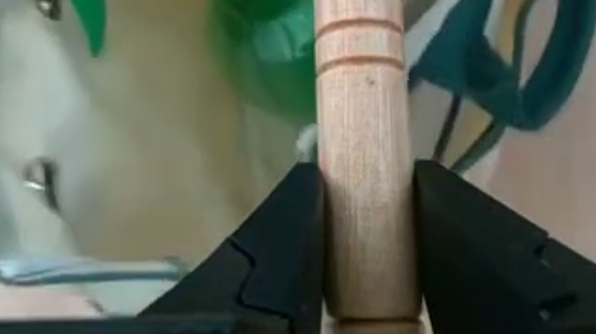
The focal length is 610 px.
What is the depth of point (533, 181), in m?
0.24
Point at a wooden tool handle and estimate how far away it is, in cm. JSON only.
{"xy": [370, 288], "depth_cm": 9.1}
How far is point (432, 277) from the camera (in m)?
0.09
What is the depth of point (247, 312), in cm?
5.9
